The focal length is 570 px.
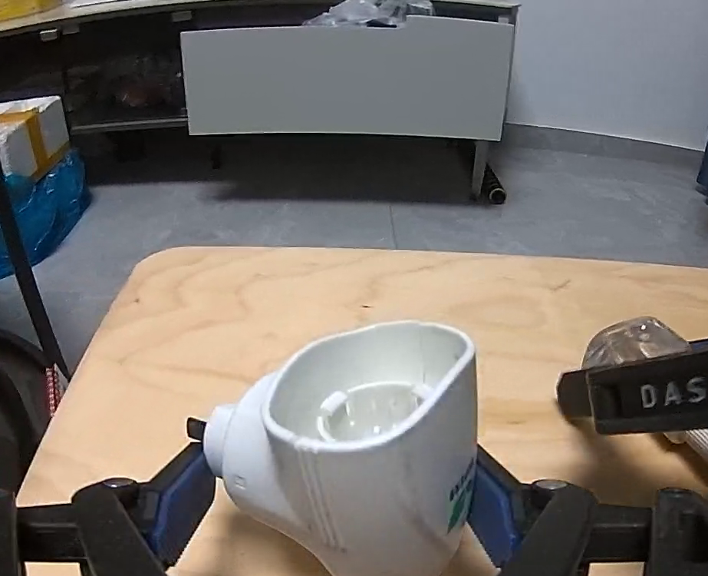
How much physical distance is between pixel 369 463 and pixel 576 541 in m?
0.039

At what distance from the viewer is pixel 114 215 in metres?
1.180

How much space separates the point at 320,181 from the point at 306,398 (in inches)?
47.48

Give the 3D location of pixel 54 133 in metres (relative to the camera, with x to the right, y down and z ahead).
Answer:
(-0.618, -0.331, 1.051)

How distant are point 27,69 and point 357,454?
4.342ft

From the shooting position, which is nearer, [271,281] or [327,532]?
[327,532]

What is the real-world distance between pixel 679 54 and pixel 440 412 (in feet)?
5.597

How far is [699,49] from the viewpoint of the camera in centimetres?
134.1

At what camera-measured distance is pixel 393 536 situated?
11.0 centimetres

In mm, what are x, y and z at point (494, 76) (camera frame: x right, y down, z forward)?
(261, -395, 1000)

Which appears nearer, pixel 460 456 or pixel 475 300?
pixel 460 456

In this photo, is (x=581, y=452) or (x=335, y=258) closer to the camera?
(x=581, y=452)

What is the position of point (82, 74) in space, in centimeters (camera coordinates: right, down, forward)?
(-60.3, -48.8, 112.9)

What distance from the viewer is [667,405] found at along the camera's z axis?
14.1cm

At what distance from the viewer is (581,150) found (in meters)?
1.571

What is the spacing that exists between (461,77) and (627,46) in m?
0.736

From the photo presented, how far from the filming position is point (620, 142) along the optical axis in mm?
1540

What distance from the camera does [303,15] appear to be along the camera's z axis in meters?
1.041

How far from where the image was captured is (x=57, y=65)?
1081 mm

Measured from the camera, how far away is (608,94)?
1468mm

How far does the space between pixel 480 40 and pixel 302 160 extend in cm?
58.3

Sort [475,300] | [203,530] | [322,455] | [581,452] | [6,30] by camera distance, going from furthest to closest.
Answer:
[6,30]
[475,300]
[581,452]
[203,530]
[322,455]

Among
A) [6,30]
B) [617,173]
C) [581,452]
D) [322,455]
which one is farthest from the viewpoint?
[617,173]
